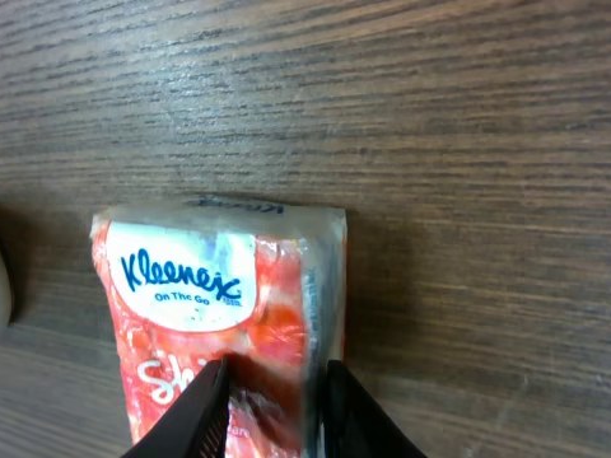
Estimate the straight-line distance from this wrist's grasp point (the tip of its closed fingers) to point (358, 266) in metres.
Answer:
0.032

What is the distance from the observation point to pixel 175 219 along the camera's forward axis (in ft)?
0.289

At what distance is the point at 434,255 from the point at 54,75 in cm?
11.3

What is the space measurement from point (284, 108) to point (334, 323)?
49mm

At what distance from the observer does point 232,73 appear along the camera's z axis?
9.4 centimetres

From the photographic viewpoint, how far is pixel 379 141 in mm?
87

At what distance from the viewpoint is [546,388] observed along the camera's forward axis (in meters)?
0.089

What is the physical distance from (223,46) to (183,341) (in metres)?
0.068

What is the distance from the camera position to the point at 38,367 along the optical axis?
0.516ft

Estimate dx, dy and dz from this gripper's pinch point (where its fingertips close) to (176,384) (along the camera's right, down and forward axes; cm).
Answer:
(-2.4, 0.3, 0.3)

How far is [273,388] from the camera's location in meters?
0.086

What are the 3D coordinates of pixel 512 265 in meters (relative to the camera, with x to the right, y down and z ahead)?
(0.041, 0.007, 0.085)

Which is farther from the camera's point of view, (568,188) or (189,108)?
(189,108)

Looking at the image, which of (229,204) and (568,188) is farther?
(229,204)

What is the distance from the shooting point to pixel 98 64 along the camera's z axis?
10.6 centimetres

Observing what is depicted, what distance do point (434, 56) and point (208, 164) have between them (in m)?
0.057

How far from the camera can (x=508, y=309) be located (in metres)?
0.088

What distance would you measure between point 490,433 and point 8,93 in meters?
0.163

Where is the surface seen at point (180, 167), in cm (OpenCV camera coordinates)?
(-3.3, -1.6, 10.6)

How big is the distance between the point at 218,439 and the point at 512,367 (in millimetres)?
63

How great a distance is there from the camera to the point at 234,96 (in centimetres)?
9.5

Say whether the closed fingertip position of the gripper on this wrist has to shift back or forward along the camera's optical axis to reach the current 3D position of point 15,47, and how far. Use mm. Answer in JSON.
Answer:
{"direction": "forward", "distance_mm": 20}

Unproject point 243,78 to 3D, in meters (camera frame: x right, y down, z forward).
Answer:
(-0.014, -0.034, 0.093)

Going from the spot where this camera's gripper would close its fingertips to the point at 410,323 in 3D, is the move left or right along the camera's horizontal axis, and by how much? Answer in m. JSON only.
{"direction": "right", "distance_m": 0.031}
